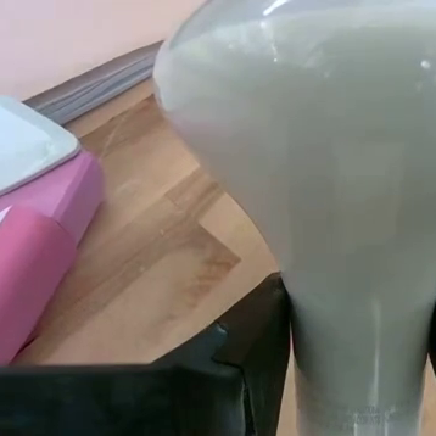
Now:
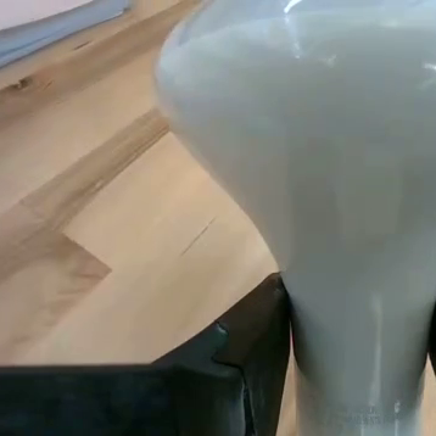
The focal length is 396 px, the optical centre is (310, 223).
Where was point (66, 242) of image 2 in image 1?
[202, 232]
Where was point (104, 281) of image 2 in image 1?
[234, 269]
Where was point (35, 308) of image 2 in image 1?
[179, 291]
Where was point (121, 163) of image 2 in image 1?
hidden
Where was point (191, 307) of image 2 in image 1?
hidden
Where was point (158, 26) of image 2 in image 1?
hidden
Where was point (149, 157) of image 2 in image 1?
hidden
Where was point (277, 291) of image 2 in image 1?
on the gripper
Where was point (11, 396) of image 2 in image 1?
on the gripper
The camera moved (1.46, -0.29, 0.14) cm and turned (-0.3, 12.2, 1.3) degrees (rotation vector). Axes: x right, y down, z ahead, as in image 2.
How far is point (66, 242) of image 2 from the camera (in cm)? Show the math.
Match in image 1: (202, 232)
Lens distortion: small
Corrected for the turn = (202, 232) rotated by (0.3, -12.2, -1.3) degrees = (105, 234)
Shift in x = 105 − 66 = 39 px
Pixels from centre = 105 − 310 = -205 px
Depth = (focal length × move right − pixels from centre × move ahead) / shift = (396 × 1.46 − (-205) × 0.14) / 39 = (578.16 − (-28.7)) / 39 = 606.86 / 39 = 15.6 cm
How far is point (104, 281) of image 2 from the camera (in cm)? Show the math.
Match in image 1: (234, 269)
Lens distortion: small
Corrected for the turn = (234, 269) rotated by (0.3, -12.2, -1.3) degrees = (143, 273)
Shift in x = 143 − 104 = 39 px
Pixels from centre = 143 − 310 = -167 px
Depth = (focal length × move right − pixels from centre × move ahead) / shift = (396 × 1.46 − (-167) × 0.14) / 39 = (578.16 − (-23.38)) / 39 = 601.54 / 39 = 15.4 cm
